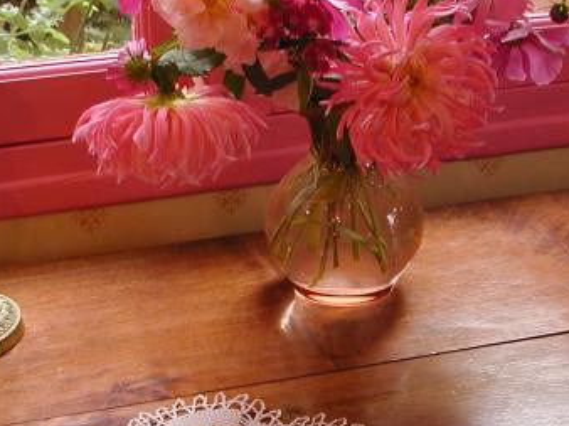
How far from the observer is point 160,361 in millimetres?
1060

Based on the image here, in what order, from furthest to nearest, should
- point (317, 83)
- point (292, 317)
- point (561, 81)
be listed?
1. point (561, 81)
2. point (292, 317)
3. point (317, 83)

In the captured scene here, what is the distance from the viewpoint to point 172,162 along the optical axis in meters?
0.94

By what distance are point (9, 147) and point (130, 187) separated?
135 millimetres

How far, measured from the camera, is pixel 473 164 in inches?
55.0

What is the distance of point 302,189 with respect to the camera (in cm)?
109

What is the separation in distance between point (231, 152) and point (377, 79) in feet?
0.48

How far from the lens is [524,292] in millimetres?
1173

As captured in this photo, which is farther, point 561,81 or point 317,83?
point 561,81

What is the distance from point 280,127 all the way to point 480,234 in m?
0.25

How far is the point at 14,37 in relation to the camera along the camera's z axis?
1259 millimetres

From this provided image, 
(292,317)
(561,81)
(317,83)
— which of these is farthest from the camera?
(561,81)

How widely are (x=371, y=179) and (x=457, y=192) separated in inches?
14.1

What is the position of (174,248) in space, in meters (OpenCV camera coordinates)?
(-0.12, 0.04, 1.29)

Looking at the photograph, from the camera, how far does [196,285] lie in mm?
1204

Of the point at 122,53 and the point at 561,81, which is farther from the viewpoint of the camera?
the point at 561,81

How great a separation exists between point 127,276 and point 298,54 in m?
0.39

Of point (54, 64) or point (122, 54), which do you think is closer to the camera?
point (122, 54)

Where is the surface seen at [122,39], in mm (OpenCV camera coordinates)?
(-173, -185, 1277)

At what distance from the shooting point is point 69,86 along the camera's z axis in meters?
1.23

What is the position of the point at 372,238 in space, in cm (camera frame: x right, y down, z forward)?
(8, 2, 108)

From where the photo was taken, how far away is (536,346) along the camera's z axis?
108 cm

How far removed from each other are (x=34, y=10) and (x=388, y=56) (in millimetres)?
513
